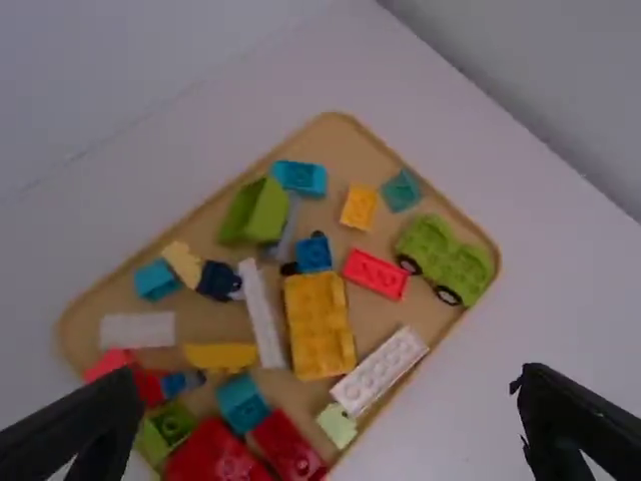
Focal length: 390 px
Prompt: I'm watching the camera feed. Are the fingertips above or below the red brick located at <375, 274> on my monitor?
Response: Below.

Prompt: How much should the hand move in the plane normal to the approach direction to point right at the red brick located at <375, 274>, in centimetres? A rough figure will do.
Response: Right: 5 cm, down: 13 cm.

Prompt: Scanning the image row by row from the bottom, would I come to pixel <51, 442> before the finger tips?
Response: Yes.

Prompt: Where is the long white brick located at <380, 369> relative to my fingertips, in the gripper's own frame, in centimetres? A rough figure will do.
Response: Right: 5 cm, down: 19 cm, forward: 20 cm.

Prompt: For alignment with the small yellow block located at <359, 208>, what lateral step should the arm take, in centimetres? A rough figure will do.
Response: Right: 3 cm.

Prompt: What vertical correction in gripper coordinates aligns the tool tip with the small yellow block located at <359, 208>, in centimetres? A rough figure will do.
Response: Down: 7 cm.

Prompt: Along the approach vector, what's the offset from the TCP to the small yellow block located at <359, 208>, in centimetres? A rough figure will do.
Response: Approx. 31 cm.

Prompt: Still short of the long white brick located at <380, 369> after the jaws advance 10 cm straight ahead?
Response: Yes.

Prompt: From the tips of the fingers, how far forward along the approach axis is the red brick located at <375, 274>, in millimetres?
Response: Approx. 271 mm.

